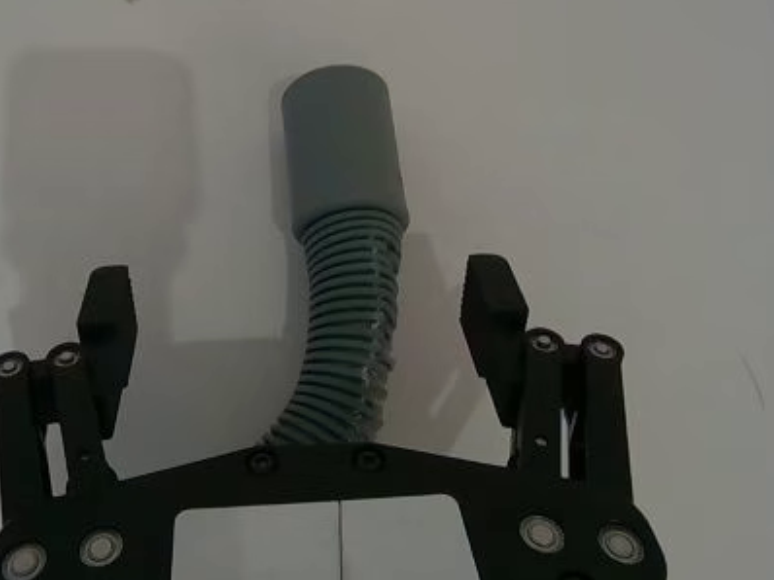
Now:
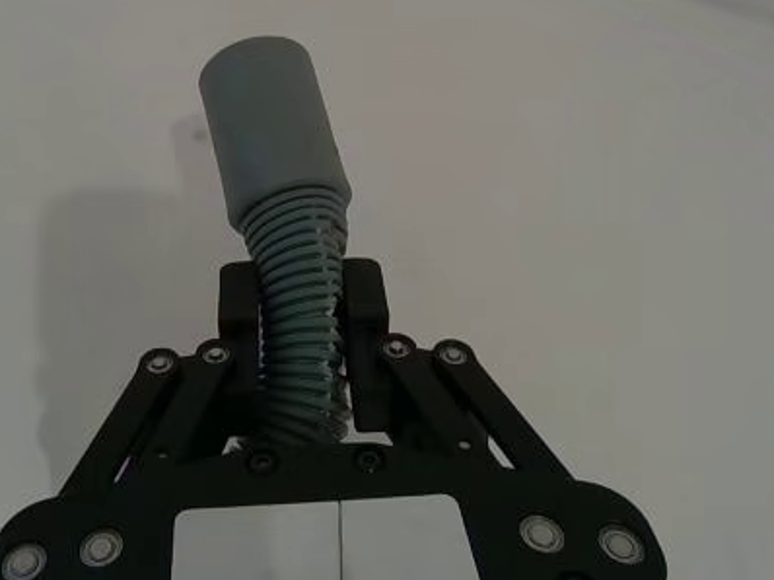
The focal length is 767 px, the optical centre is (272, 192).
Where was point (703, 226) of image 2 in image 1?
[708, 56]
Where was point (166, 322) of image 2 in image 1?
[116, 226]
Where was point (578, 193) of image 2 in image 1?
[569, 32]
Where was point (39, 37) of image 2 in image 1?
out of view
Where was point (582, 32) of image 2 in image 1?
out of view
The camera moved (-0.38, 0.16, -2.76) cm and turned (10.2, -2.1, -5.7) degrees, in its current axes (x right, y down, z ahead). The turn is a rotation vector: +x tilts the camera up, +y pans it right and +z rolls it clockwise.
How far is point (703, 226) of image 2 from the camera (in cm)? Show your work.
In image 1: (708, 56)
Lens distortion: small
With the camera's turn undone = (708, 56) rotated by (-10.2, 2.1, 5.7) degrees = (746, 238)
Shift in x = 746 - 703 = 43 px
Pixels from centre = 746 - 272 = 474 px
Depth = (focal length × move right - pixels from centre × move ahead) / shift = (767 × (-0.38) - 474 × (-2.76)) / 43 = (-291.46 - (-1308.24)) / 43 = 1016.78 / 43 = 23.6 cm
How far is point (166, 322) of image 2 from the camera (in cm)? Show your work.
In image 1: (116, 226)
Lens distortion: small
With the camera's turn undone = (116, 226) rotated by (-10.2, 2.1, 5.7) degrees = (132, 350)
Shift in x = 132 - 166 = -34 px
Pixels from centre = 132 - 272 = -140 px
Depth = (focal length × move right - pixels from centre × move ahead) / shift = (767 × (-0.38) - (-140) × (-2.76)) / (-34) = (-291.46 - 386.4) / (-34) = -677.86 / (-34) = 19.9 cm
